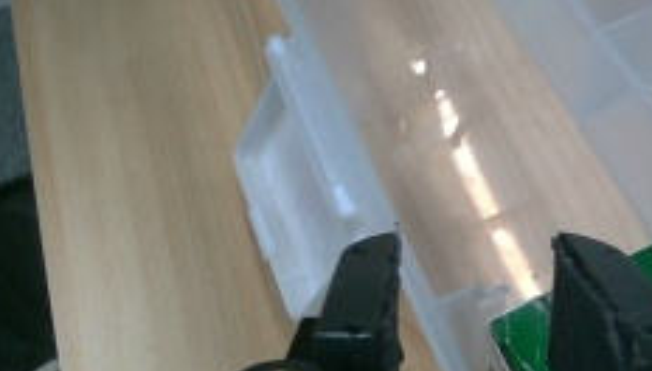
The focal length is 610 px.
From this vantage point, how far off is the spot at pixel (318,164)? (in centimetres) 16 centimetres
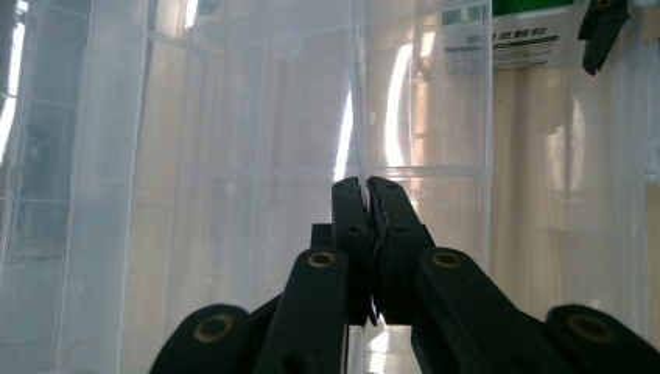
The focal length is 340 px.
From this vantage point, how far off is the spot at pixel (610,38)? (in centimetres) 17 centimetres
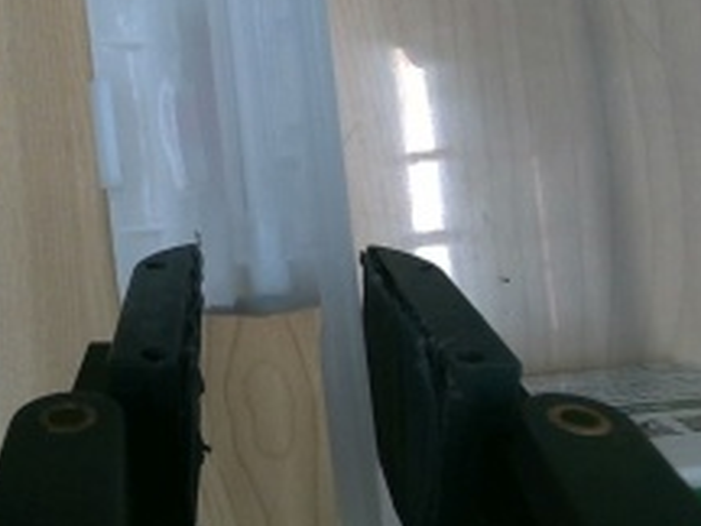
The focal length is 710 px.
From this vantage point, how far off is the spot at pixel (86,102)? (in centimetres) 17 centimetres
